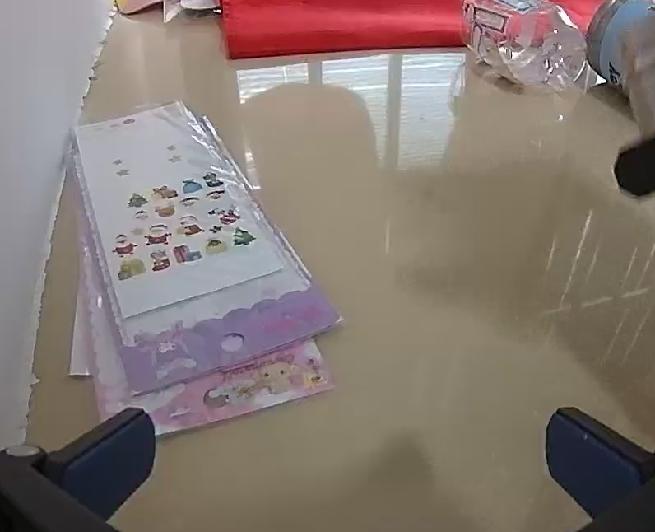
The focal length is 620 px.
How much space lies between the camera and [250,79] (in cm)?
44.1

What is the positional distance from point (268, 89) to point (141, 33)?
19.0 cm

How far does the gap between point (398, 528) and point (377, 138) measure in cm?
25.0

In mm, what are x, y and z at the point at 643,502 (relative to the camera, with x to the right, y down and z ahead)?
(45, 34, 76)

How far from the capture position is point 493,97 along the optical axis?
422 millimetres

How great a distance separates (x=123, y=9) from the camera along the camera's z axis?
587 millimetres

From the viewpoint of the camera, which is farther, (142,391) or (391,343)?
(391,343)

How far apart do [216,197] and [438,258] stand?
12.0 cm

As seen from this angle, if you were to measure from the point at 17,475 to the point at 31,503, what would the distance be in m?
0.01

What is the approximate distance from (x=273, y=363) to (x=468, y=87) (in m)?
0.29

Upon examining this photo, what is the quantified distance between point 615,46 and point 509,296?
10.11 inches

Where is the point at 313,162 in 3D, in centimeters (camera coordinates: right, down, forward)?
(-0.9, -6.0, 35.4)

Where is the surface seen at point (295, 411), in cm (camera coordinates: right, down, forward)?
(-1.2, 5.4, 22.6)

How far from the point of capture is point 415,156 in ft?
1.19

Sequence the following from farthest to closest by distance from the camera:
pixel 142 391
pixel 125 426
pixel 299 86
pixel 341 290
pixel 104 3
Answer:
pixel 104 3
pixel 299 86
pixel 341 290
pixel 142 391
pixel 125 426

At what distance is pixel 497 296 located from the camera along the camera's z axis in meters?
0.27

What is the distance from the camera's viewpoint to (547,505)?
19.5 centimetres

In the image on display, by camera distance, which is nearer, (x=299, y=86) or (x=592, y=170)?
(x=592, y=170)

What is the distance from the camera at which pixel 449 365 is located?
0.796 ft

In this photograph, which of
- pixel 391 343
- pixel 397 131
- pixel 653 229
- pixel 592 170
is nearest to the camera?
pixel 391 343

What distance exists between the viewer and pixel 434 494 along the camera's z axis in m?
0.20

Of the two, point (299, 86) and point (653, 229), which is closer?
point (653, 229)

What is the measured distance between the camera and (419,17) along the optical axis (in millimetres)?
535
